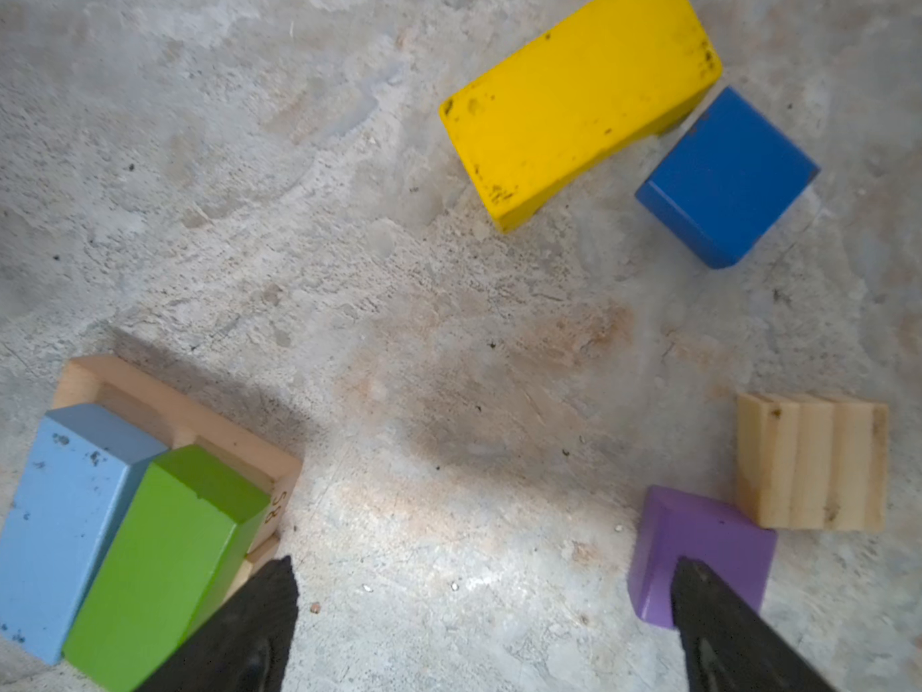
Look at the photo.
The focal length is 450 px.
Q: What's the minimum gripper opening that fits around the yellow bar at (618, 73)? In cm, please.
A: 3.0 centimetres
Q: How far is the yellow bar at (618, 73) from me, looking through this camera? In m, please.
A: 0.100 metres
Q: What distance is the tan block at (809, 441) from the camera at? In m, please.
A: 0.112 metres
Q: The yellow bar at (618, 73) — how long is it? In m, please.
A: 0.058 metres
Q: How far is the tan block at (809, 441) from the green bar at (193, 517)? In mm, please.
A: 158 millimetres
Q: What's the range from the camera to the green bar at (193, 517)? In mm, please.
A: 118 millimetres
